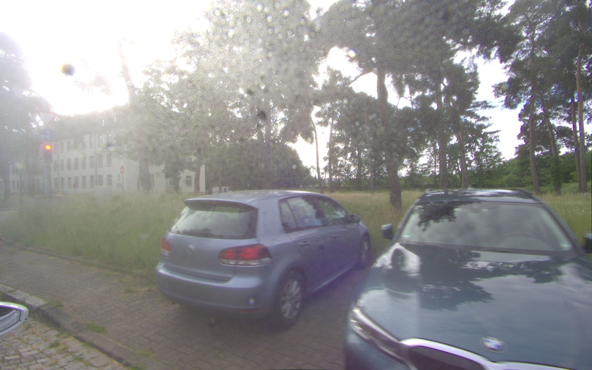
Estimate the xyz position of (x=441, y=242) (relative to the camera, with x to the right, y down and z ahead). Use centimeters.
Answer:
(182, 62, 381)

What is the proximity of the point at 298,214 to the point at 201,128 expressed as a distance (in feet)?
66.2

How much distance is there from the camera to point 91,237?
627 centimetres

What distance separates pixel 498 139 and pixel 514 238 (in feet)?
163

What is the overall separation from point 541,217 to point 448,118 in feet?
27.0

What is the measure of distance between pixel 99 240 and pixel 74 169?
66.8 m

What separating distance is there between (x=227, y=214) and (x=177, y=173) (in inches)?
1144

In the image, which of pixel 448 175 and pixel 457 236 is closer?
pixel 457 236

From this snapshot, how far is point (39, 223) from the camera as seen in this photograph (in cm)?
861

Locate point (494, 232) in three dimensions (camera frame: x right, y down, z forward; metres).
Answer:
(2.36, 0.47, 3.61)

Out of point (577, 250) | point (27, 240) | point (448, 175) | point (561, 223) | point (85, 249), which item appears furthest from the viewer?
point (448, 175)

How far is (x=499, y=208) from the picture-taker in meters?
3.04

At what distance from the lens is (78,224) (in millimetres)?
6281

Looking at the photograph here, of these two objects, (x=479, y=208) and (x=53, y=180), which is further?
(x=53, y=180)

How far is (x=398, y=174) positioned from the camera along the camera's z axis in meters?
12.6

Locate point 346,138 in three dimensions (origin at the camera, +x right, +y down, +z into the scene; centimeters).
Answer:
(865, -867, 5235)

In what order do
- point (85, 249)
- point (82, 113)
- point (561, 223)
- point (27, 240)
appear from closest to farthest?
1. point (561, 223)
2. point (85, 249)
3. point (27, 240)
4. point (82, 113)

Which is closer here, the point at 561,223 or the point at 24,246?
the point at 561,223

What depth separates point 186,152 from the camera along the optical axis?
3020 centimetres

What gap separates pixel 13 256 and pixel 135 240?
350 cm

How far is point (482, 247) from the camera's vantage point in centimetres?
427

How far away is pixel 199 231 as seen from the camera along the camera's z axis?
3.43 metres

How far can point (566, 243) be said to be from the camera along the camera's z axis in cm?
259
